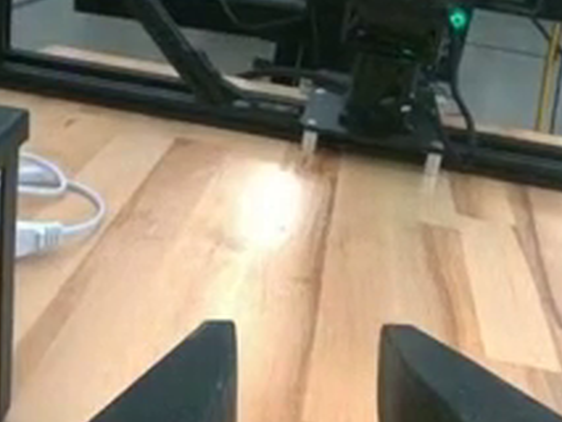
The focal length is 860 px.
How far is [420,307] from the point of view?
509 mm

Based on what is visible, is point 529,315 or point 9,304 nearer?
point 9,304

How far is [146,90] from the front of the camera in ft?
2.535

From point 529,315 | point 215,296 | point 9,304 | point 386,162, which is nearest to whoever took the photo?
point 9,304

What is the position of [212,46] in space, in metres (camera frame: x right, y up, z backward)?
(-0.091, 0.214, -1.112)

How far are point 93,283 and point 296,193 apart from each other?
8.45 inches

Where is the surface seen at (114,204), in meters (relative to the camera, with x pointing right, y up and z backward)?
(-0.111, 0.004, -0.567)

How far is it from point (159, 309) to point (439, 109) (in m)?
0.480

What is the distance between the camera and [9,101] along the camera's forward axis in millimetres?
727

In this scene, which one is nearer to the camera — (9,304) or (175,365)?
(175,365)

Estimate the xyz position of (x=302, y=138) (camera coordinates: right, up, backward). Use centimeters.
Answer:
(1.7, 6.3, -75.0)

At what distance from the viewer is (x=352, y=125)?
0.736 metres

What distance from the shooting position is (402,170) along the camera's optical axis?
0.733m

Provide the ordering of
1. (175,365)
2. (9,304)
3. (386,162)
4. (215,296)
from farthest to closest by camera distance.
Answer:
(386,162), (215,296), (9,304), (175,365)

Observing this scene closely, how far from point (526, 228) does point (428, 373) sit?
591 mm

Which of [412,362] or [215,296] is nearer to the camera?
[412,362]

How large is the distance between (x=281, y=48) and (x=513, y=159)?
0.435 metres

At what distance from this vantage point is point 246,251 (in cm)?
53.8

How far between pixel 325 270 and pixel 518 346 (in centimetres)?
12.2

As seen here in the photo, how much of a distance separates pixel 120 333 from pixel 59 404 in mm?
65

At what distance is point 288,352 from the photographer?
43.9 cm

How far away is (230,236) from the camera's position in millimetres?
554

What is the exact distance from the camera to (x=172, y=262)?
1.660ft
